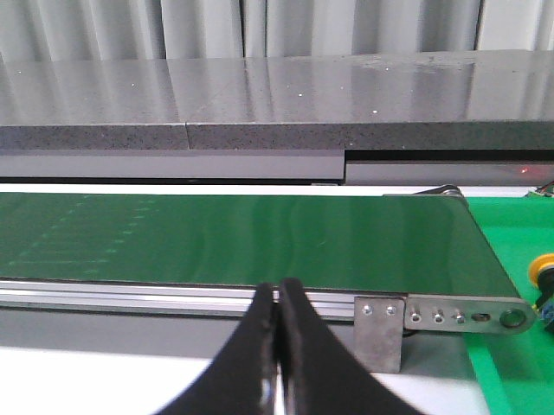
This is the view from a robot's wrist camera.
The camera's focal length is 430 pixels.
Is a round yellow cap in the frame? Write 1 for yes and 0 for no.
Answer: 1
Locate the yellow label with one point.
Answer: can't see any yellow label
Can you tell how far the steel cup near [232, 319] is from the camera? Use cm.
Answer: not in this picture
